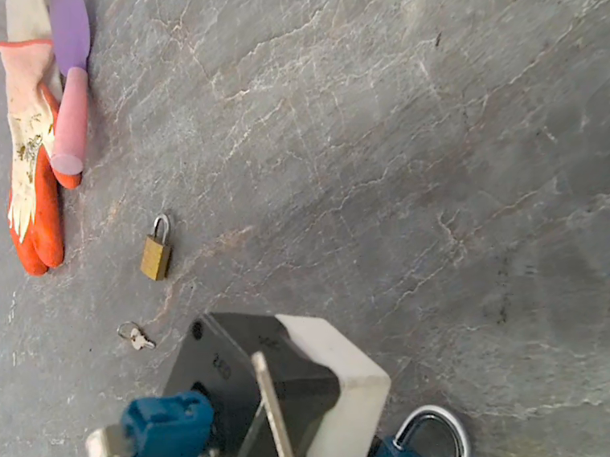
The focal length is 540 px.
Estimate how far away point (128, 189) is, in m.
0.43
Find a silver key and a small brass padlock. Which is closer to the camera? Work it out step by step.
Silver key: pixel (285, 449), depth ≈ 11.0 cm
Small brass padlock: pixel (157, 252), depth ≈ 37.7 cm
Depths: 11.0 < 37.7
Closer to the camera: silver key
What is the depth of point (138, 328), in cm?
40.8
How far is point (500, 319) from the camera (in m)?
0.21
